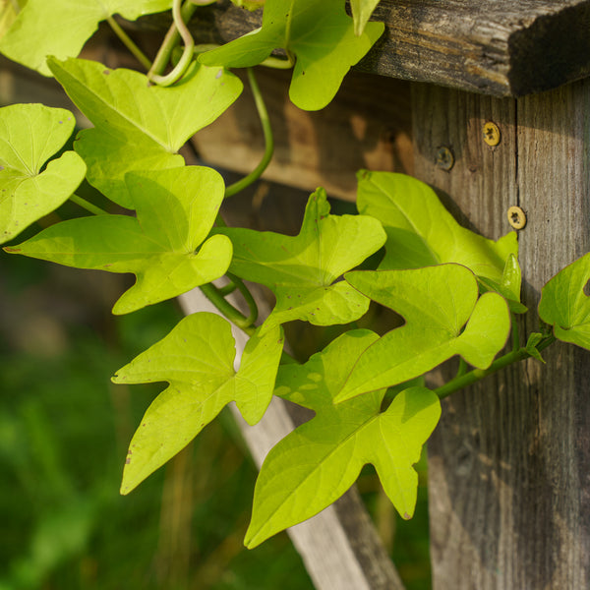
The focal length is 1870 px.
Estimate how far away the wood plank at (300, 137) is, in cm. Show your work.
Endpoints: (200, 131), (414, 171)
Physical size: about 11.9 cm
Size in the image = sqrt((414 - 200)^2 + (171 - 131)^2) = 218 px
Depth = focal length * physical size / size in the image = 1870 * 11.9 / 218 = 102.1 cm
